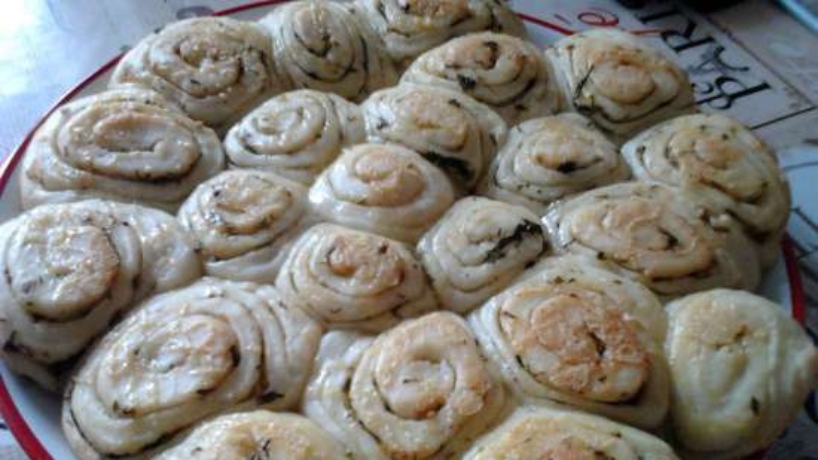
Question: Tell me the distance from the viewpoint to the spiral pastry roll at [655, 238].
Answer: 470 millimetres

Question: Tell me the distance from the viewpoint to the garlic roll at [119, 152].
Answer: 481 millimetres

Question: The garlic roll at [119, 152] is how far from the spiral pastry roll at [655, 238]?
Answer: 194 millimetres

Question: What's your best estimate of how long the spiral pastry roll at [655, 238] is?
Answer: 77 millimetres

